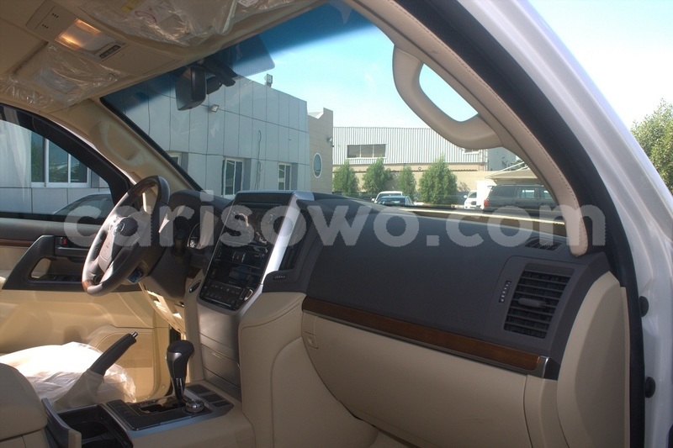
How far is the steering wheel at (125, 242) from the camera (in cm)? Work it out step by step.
Opposite edges: (162, 177), (95, 295)
Actual size ≈ 39.3 cm
Size in pixels = √((162 − 95)² + (295 − 177)²) = 136 px
Focal length ≈ 520 px
Distance from the camera = focal length × actual size / size in pixels = 520 × 39.3 / 136 = 150.3 cm
